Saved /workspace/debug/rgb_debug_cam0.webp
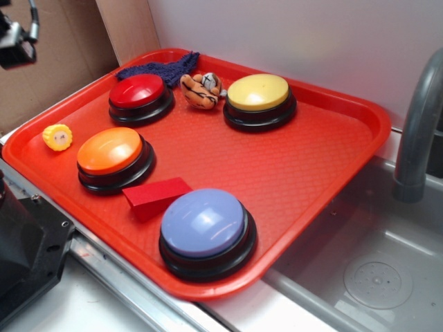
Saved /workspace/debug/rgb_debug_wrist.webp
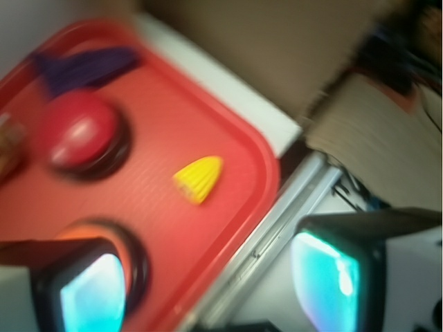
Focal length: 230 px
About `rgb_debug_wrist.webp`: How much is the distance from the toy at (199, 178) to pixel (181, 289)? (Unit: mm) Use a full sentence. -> The toy at (199, 178) and pixel (181, 289) are 92 mm apart.
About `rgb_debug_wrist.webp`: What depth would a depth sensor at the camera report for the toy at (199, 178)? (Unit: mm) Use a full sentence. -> The camera sees the toy at (199, 178) at a depth of 189 mm.
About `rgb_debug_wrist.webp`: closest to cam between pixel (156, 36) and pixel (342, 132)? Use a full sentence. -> In the depth comparison of pixel (156, 36) and pixel (342, 132), the closer one is pixel (342, 132).
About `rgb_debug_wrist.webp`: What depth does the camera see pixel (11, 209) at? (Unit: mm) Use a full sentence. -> The depth of pixel (11, 209) is 196 mm.
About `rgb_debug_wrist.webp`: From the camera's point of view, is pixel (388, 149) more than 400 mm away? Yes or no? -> no
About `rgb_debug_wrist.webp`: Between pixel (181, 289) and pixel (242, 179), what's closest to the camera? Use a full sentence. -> Weighing pixel (181, 289) against pixel (242, 179) for camera distance, the nearer is pixel (181, 289).
